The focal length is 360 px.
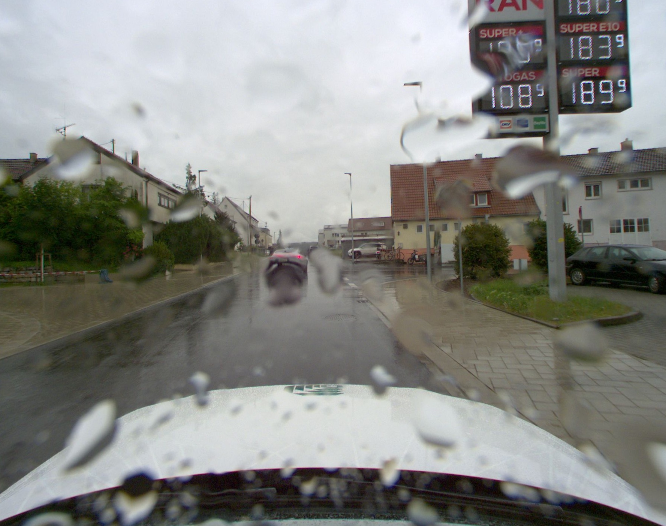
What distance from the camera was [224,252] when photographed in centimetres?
3598

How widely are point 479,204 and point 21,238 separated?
110 feet

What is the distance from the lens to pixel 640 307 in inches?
332

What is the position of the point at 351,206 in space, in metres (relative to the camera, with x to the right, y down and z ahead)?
(1.54, -4.98, 32.51)

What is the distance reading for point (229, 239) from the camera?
116 ft

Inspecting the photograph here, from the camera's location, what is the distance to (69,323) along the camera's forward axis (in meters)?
7.44

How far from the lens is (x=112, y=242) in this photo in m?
20.7

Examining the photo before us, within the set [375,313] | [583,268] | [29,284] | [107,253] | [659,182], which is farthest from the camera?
[659,182]

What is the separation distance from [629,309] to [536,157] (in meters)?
32.3

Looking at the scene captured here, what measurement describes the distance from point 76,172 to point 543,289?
29.1m

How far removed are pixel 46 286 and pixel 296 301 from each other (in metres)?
13.2

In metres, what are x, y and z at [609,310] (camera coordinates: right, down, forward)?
(5.03, 0.85, 7.11)

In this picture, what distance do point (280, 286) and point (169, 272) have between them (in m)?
7.80

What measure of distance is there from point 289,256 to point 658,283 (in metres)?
15.0

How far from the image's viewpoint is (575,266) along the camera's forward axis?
1380 cm

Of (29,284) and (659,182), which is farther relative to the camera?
(659,182)

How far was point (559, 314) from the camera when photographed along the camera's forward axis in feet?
23.1

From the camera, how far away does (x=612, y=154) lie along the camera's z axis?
111ft

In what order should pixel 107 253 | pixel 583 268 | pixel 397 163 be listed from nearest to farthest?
pixel 397 163 → pixel 583 268 → pixel 107 253

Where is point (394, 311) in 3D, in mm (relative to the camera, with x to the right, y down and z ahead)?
(1376, 1103, 8620)

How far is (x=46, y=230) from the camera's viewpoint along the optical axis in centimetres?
1822

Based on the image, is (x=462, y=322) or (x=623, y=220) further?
(x=623, y=220)

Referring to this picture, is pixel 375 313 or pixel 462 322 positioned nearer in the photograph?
pixel 462 322
